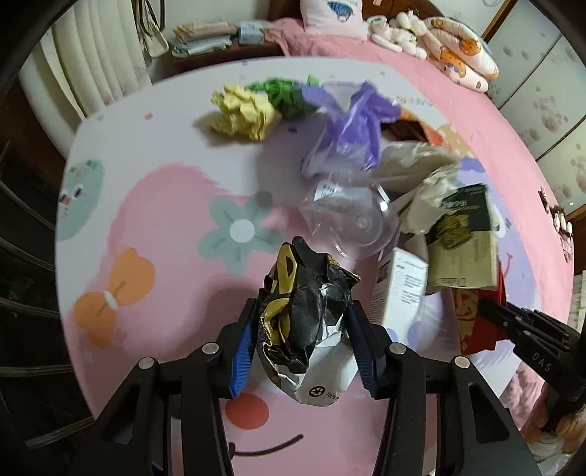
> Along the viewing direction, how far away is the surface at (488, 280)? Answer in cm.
Estimated at 12.4 cm.
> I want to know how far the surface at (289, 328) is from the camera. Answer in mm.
Estimated at 89 mm.
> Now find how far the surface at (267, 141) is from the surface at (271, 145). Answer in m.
~0.008 m
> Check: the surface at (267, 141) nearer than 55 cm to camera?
yes
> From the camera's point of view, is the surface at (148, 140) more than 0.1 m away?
yes
